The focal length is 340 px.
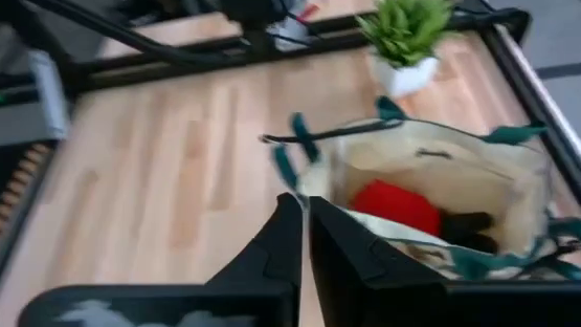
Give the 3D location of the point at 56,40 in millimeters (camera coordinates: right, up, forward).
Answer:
(-402, 211, 558)

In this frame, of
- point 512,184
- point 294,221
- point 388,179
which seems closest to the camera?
point 294,221

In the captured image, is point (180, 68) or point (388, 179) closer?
point (388, 179)

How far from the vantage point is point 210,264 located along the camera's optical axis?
41.5 cm

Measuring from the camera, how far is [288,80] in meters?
0.57

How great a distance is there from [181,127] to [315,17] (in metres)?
0.33

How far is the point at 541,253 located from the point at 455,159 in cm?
11.0

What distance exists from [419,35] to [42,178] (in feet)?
1.97

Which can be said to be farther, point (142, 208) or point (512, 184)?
point (142, 208)

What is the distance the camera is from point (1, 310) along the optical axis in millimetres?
420

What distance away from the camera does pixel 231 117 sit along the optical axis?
0.54 m

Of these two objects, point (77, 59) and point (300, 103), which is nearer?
point (300, 103)

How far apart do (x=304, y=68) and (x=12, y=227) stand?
513 mm

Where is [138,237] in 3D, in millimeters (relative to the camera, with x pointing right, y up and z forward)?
(-204, -99, 449)

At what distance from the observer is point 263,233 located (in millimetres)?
79

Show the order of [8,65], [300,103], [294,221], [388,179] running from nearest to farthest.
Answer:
[294,221]
[388,179]
[300,103]
[8,65]

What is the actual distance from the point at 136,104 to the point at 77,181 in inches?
6.51

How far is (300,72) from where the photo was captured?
57.3 centimetres

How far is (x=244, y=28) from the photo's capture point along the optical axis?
1.819ft

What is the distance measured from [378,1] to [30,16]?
1.727 ft

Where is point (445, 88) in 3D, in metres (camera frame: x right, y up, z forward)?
(0.228, 0.111, 0.506)

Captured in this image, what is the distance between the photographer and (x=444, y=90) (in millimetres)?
504

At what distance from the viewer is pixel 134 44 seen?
1.817 ft
